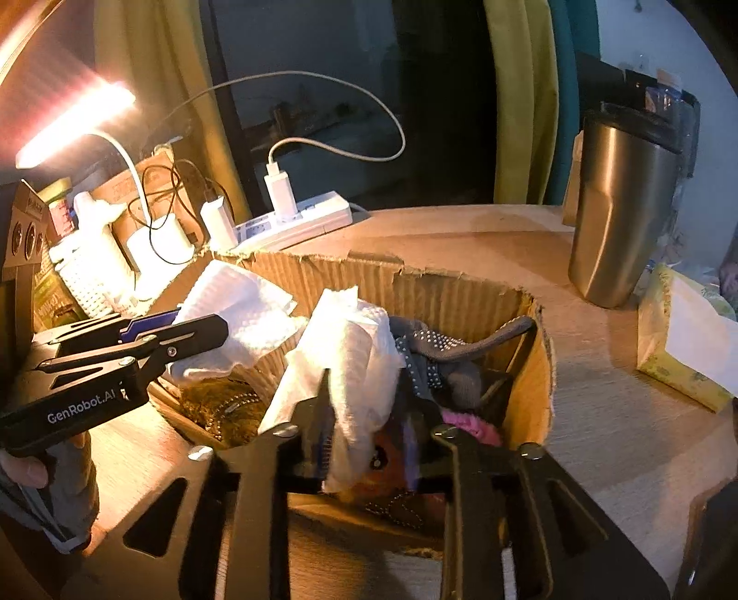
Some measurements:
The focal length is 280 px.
Tell me how far into the scene the spot at pixel (554, 198) sits, measured from the camera. Report lengths in cm.
Answer: 69.9 centimetres
Depth of the spot at pixel (349, 374) from the viewer? Report lengths in cm.
Answer: 10.3 centimetres
From this vantage point, how far off is the spot at pixel (486, 164)? Report lengths in cm.
Answer: 71.5 centimetres
Depth to the spot at pixel (308, 224), please. Report lengths in cm.
Answer: 33.4 centimetres
